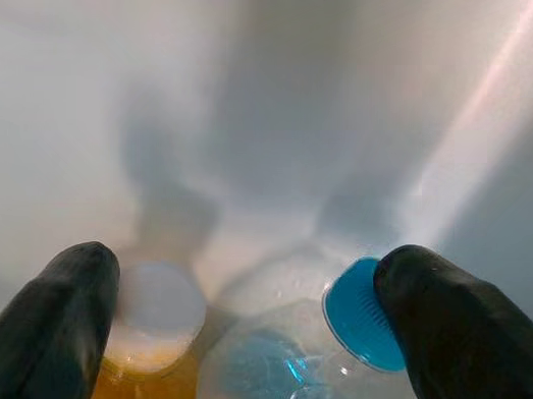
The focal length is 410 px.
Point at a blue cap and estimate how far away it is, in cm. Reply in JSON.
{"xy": [359, 310], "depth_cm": 10.0}
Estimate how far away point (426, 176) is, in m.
0.116
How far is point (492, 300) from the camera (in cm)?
7.1
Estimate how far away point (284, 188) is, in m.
0.126
